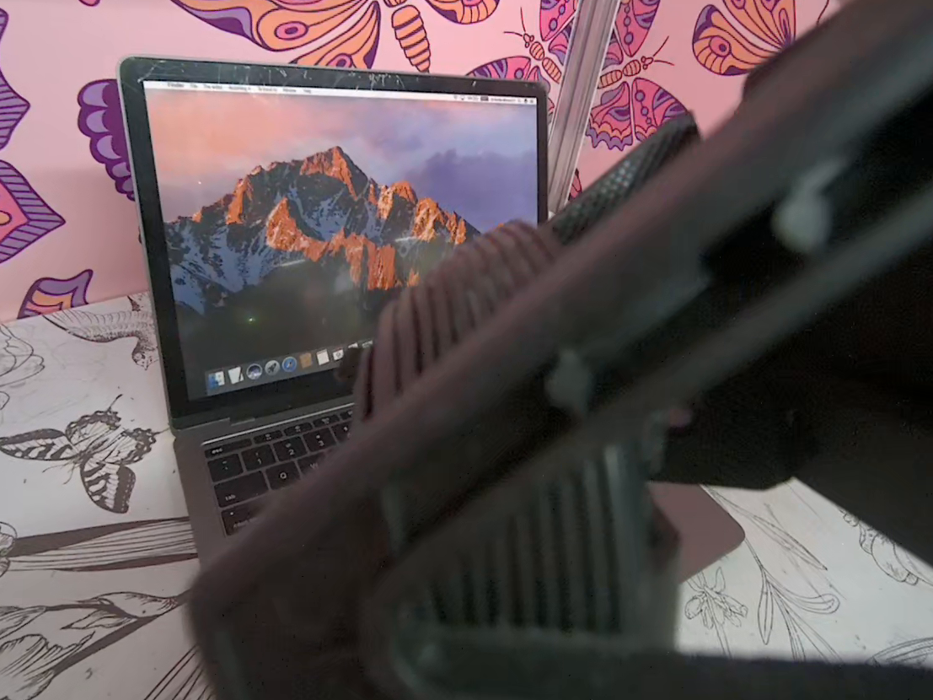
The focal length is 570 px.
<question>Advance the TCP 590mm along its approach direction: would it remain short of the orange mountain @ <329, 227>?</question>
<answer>nope</answer>
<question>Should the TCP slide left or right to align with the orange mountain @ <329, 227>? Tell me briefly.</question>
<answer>Aligning the TCP with the orange mountain @ <329, 227> requires a shift to the left.</answer>
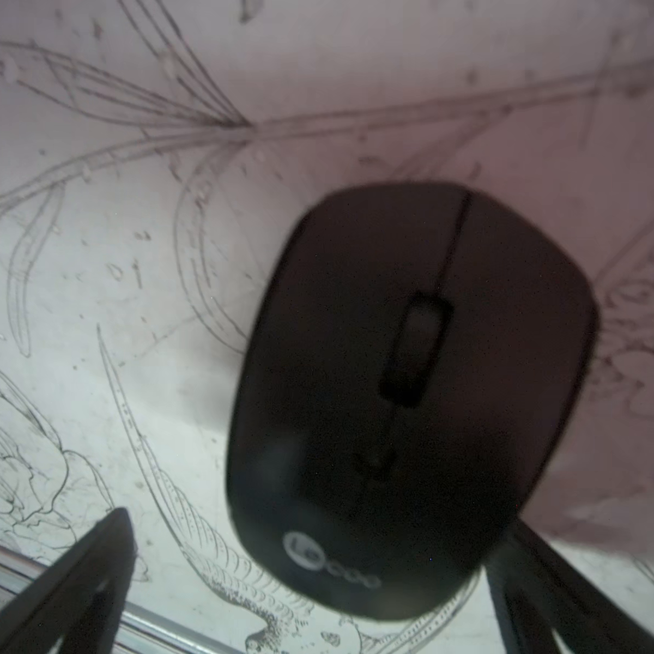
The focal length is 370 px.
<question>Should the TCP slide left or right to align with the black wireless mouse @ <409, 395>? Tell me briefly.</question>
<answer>Aligning the TCP with the black wireless mouse @ <409, 395> requires a shift to the right.</answer>
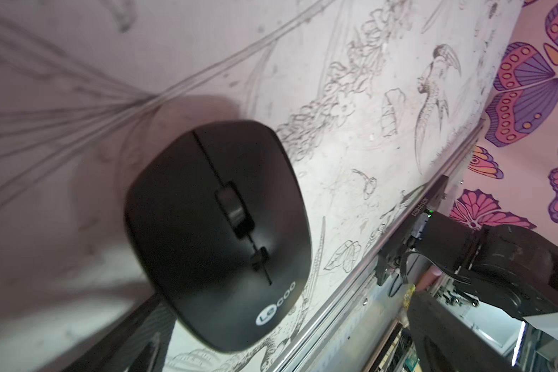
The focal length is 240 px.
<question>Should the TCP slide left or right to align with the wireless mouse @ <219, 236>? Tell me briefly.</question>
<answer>Aligning the TCP with the wireless mouse @ <219, 236> requires a shift to the left.</answer>
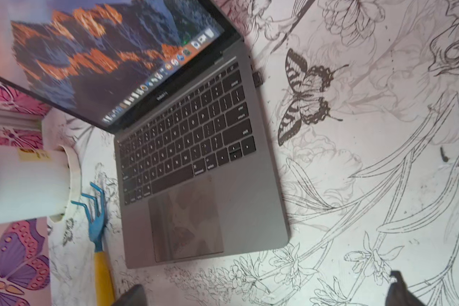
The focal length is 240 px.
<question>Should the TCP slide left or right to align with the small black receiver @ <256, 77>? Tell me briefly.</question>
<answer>Aligning the TCP with the small black receiver @ <256, 77> requires a shift to the left.</answer>
